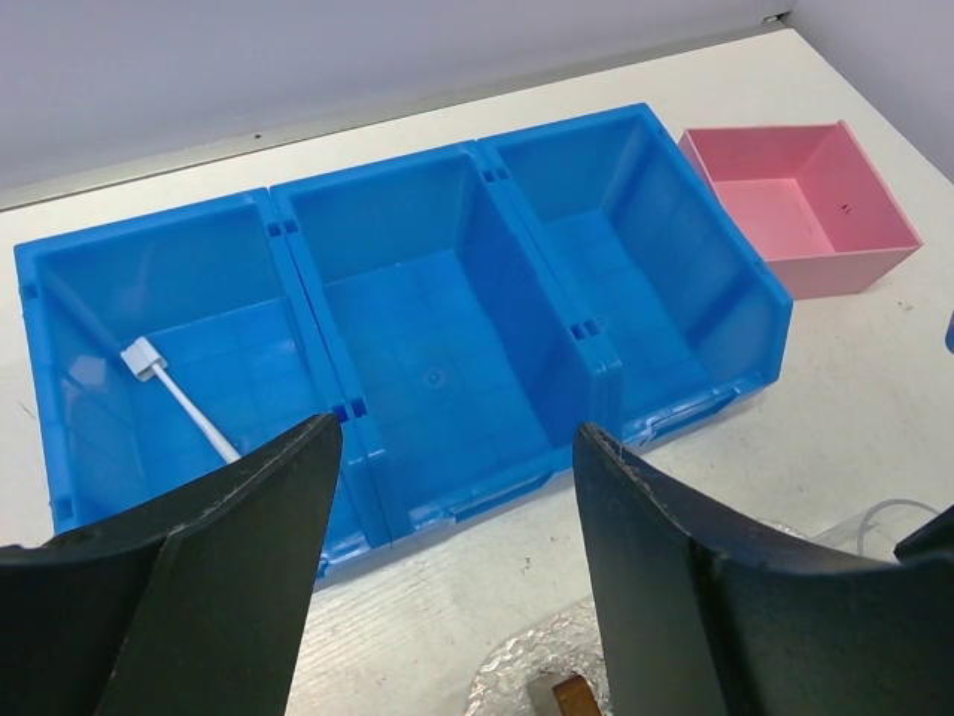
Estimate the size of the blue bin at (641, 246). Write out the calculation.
Physical size: about 24.4 cm
Edges: (579, 119), (725, 406)
Size in pixels = sqrt((725 - 579)^2 + (406 - 119)^2) = 322 px
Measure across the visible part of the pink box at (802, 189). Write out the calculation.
Physical size: about 17.6 cm
Edges: (757, 128), (872, 283)
Size in pixels = sqrt((872 - 757)^2 + (283 - 128)^2) = 193 px
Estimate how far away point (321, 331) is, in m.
0.346
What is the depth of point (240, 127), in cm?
56.8
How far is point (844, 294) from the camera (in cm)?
55.0
